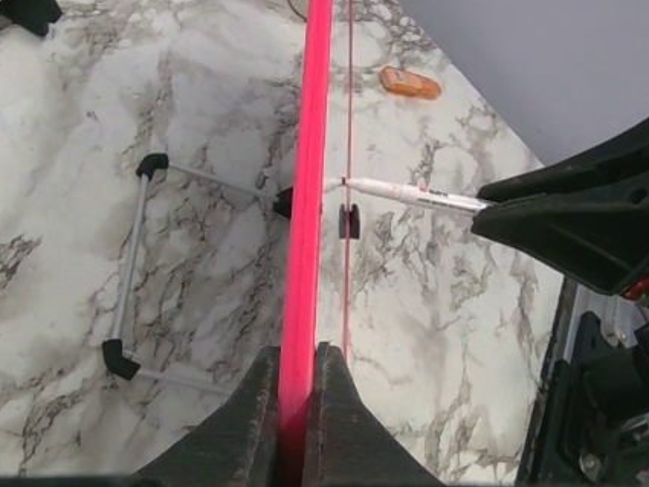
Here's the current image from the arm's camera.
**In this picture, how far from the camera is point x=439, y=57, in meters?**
0.779m

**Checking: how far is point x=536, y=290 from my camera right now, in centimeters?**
67.0cm

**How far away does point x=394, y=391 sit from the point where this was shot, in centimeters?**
48.2cm

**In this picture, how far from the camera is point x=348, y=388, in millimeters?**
114mm

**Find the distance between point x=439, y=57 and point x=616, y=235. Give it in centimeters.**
51.2cm

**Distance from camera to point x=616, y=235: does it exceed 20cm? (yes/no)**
yes

